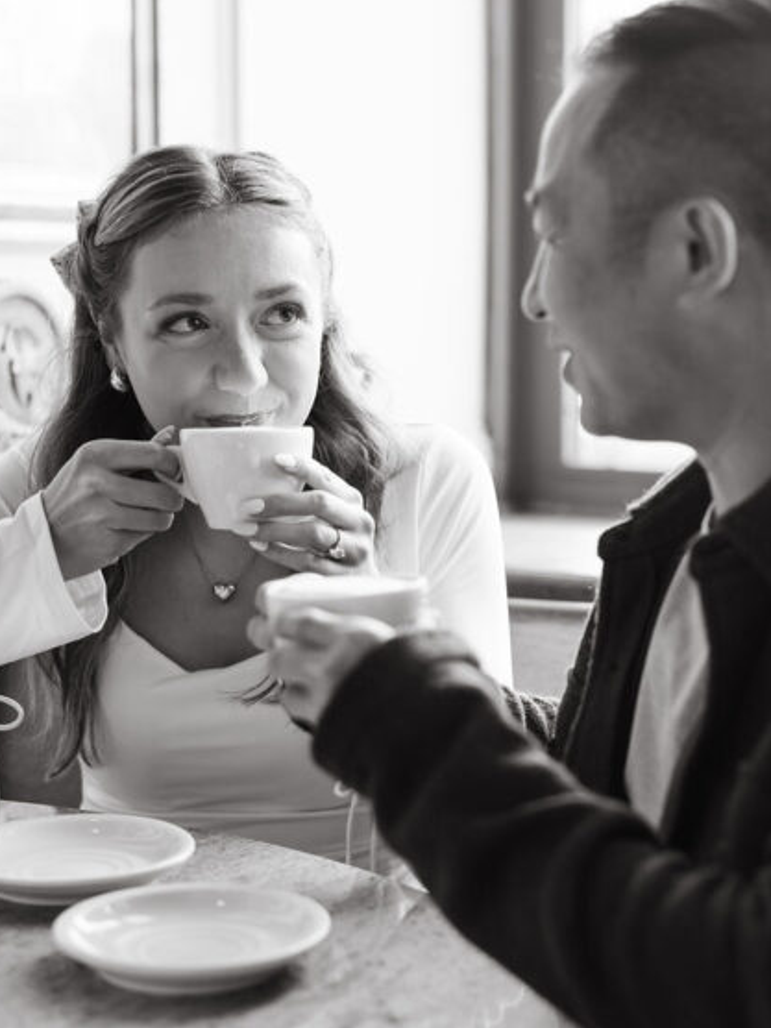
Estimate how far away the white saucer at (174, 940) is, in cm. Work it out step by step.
Opposite edges: (51, 936), (328, 936)
Real span: about 19.7 cm
Span in the image = 328 - 51 = 277 px
Focal length: about 1840 px
Distance from the camera = focal length * real span / span in the image = 1840 * 19.7 / 277 = 130.9 cm
